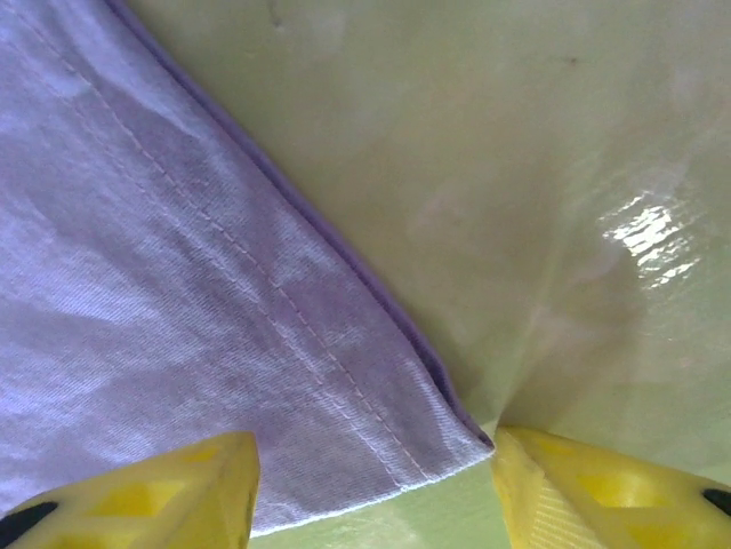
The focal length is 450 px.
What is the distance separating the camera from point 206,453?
0.081 meters

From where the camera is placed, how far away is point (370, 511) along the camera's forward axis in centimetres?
10.6

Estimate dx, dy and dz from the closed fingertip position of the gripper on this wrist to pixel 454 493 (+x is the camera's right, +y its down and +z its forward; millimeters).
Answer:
(17, 12, 6)

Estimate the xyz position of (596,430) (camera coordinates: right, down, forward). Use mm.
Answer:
(45, 30, 86)

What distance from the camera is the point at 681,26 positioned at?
0.196 ft

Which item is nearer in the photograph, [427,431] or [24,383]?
[427,431]

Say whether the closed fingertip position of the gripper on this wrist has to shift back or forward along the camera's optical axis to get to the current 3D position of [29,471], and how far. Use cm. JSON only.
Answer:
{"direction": "forward", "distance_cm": 3.4}

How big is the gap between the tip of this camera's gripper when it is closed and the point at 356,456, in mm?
7

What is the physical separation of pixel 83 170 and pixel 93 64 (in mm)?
20

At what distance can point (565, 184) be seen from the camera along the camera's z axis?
0.070 meters

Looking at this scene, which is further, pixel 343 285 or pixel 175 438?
pixel 175 438

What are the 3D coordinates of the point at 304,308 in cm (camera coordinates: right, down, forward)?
(-1.2, 0.6, 8.6)

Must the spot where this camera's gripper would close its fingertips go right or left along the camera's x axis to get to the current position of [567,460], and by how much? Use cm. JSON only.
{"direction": "right", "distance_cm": 3.1}

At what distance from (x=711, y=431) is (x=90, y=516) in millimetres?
104

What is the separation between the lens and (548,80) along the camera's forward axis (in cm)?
6.5

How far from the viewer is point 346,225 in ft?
0.262

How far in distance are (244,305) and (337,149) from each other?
3.7 cm

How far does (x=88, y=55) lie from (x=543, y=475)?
0.104 meters

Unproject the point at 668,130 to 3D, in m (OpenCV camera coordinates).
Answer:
(0.044, -0.021, 0.065)

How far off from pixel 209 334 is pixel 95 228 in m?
0.032

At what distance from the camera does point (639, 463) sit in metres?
0.072

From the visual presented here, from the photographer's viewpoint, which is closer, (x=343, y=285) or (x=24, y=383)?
(x=343, y=285)

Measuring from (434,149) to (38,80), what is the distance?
7.4cm

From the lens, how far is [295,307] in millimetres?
87

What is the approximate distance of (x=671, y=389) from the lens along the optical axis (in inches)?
3.14
